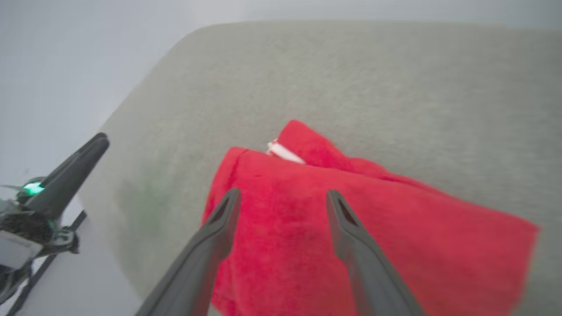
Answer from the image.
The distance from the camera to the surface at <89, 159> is 8 in.
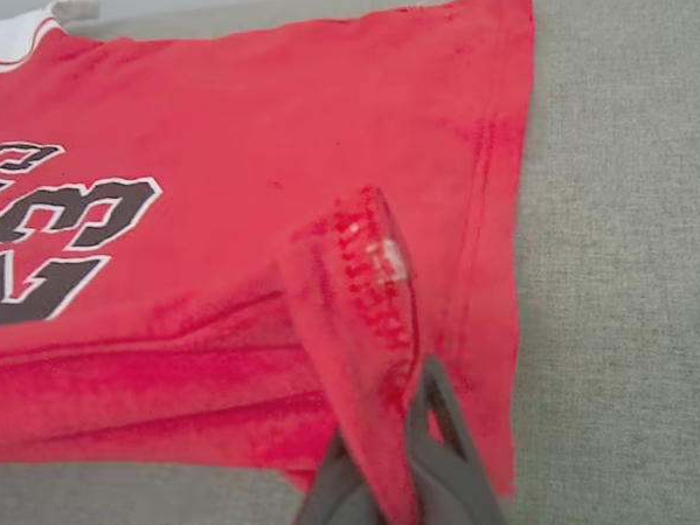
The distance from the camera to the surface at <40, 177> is 11 in.
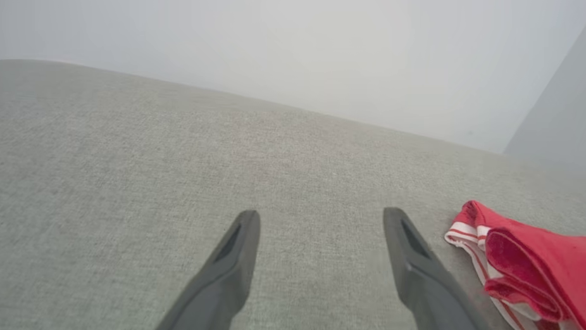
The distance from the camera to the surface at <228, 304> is 3 in.
